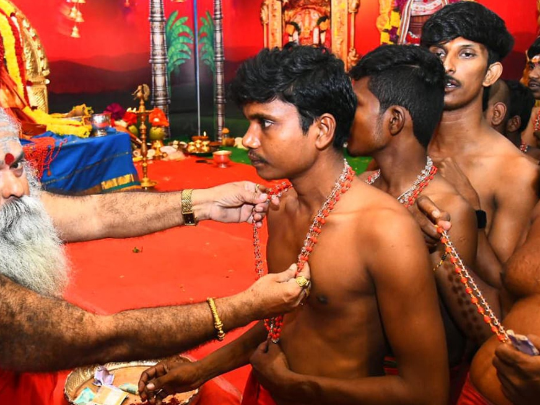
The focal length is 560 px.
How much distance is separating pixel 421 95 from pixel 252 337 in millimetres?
1316

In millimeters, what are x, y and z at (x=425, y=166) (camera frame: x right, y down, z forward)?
(697, -162, 2561)

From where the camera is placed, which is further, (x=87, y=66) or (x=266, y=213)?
(x=87, y=66)

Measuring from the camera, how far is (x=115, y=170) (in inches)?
331

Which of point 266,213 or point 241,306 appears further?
point 266,213

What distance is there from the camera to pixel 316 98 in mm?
2116

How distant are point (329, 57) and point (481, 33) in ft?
3.99

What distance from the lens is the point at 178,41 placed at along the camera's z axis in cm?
1276

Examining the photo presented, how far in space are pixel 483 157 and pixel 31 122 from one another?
7.03 meters

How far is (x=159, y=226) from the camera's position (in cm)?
307

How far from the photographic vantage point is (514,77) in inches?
343

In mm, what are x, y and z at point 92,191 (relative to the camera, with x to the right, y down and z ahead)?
(-2617, -169, 8066)

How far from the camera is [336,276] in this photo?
6.67 feet

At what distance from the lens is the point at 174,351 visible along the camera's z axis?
2064 mm

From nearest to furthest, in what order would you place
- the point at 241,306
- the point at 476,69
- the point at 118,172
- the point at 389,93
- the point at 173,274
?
the point at 241,306, the point at 389,93, the point at 476,69, the point at 173,274, the point at 118,172

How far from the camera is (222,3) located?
1269cm

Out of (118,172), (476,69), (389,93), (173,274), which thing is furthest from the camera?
(118,172)

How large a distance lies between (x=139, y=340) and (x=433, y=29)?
2.21 meters

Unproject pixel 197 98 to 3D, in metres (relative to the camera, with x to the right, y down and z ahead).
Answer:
(-1.73, -2.47, 13.15)

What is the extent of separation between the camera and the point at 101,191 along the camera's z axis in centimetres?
805

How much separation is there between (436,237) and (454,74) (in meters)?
1.14

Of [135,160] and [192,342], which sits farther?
[135,160]

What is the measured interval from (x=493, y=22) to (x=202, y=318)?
217 cm
